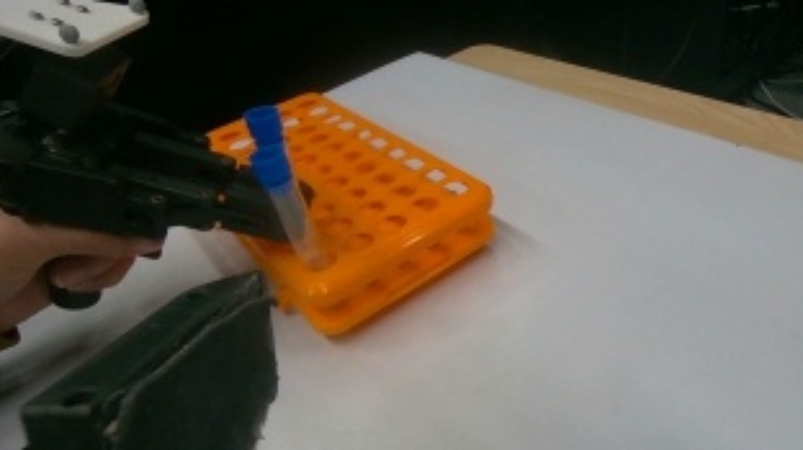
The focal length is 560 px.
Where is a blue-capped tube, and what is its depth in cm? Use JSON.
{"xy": [271, 165], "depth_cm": 24.4}
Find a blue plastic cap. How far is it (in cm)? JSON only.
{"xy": [271, 127], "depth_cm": 25.8}
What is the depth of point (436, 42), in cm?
135.3
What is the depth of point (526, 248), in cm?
35.6
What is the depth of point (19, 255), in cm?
25.8
